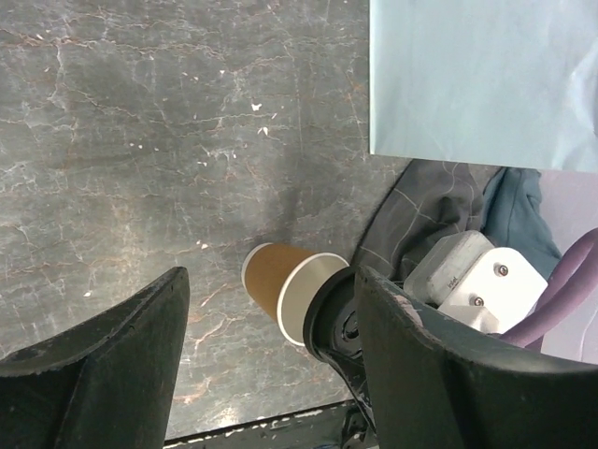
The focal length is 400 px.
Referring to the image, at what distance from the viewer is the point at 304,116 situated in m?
0.428

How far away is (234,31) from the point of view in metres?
0.362

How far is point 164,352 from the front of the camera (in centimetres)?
11.3

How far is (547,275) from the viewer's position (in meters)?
0.643

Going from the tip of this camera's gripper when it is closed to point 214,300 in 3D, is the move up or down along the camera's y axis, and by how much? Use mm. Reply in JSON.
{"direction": "down", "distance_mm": 59}

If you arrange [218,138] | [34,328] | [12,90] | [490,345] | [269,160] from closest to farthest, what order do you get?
[490,345] < [12,90] < [34,328] < [218,138] < [269,160]

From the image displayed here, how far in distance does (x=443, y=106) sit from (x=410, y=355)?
368 mm

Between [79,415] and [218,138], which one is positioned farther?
[218,138]

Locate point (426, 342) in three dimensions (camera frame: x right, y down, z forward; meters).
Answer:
(0.025, 0.024, 0.082)

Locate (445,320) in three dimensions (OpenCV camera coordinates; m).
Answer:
(0.034, 0.022, 0.096)

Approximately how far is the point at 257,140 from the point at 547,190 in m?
0.637

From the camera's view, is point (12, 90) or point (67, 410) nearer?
point (67, 410)

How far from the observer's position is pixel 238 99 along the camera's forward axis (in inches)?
14.91

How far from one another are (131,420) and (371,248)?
1.487ft

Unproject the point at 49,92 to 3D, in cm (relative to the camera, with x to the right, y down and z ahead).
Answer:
(-18.4, -9.8, 28.6)

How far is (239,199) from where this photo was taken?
0.402 meters

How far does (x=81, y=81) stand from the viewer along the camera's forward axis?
29.7cm

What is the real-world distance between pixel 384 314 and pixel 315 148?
0.355 m

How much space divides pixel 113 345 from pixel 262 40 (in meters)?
0.361

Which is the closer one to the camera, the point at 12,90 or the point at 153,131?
the point at 12,90

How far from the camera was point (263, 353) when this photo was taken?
0.464m

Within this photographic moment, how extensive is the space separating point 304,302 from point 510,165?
0.715 ft

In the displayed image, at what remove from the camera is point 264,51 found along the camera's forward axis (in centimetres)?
38.5

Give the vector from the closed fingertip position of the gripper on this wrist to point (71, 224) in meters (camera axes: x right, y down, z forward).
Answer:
(-0.172, -0.020, 0.165)

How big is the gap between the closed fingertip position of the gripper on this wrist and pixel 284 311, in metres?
0.200

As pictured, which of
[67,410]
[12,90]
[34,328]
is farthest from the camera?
[34,328]

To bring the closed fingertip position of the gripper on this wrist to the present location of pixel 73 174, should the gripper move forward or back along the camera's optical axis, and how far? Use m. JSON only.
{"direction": "forward", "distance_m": 0.158}
